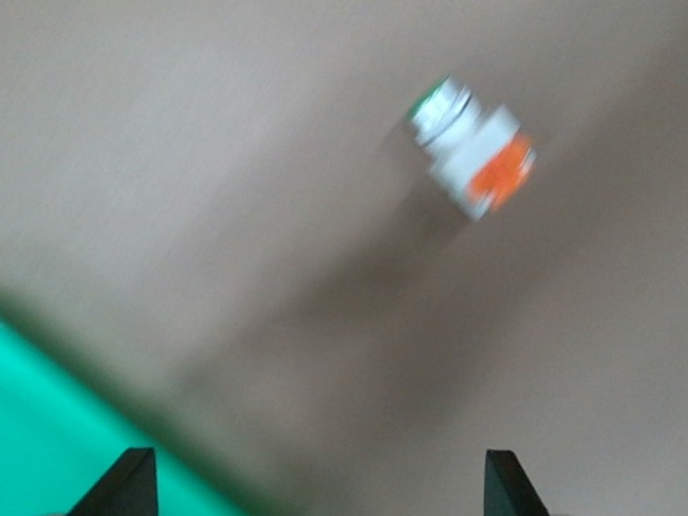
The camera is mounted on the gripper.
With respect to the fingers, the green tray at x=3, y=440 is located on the left.
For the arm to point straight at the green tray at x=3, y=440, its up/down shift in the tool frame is 4.4 centimeters down.
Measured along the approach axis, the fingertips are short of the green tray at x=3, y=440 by 11.3 centimeters.
